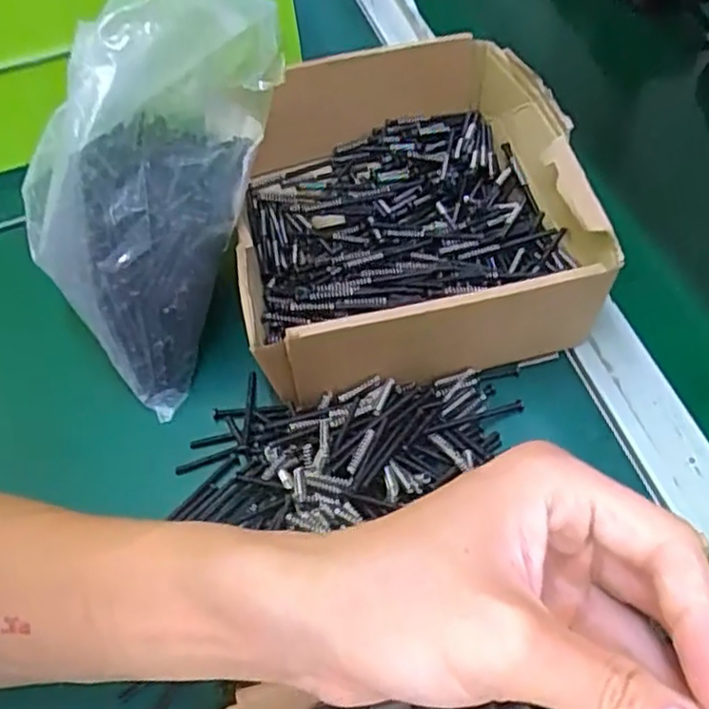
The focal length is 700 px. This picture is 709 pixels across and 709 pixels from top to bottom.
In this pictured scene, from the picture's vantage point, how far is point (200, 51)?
0.32 metres

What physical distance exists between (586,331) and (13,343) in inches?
18.42

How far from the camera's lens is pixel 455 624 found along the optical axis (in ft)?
0.53

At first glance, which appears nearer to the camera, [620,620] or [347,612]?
[347,612]

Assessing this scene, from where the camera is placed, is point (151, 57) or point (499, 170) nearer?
point (151, 57)

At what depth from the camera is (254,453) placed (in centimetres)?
37.3

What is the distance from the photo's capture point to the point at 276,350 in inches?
13.43

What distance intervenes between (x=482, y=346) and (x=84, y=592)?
0.751ft

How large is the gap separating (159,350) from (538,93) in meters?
0.27

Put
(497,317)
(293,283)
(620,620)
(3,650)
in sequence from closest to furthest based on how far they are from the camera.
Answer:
(620,620)
(3,650)
(497,317)
(293,283)

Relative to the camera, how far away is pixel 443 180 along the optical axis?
1.495 ft

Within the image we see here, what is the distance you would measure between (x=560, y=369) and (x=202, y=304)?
206 millimetres

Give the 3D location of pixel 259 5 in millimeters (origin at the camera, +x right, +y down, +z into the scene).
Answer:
(-40, -148, 315)

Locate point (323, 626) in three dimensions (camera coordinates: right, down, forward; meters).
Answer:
(-0.008, 0.070, 0.178)

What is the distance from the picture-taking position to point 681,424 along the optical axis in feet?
1.22

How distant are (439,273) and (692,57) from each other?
0.39m

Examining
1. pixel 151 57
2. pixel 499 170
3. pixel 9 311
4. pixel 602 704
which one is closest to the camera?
pixel 602 704

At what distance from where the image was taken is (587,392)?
0.40m

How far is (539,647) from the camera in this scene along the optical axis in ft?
0.52

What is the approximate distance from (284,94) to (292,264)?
0.11 metres

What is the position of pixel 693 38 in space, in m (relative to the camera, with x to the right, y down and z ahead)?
(0.291, -0.270, 0.603)

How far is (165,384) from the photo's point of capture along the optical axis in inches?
15.81
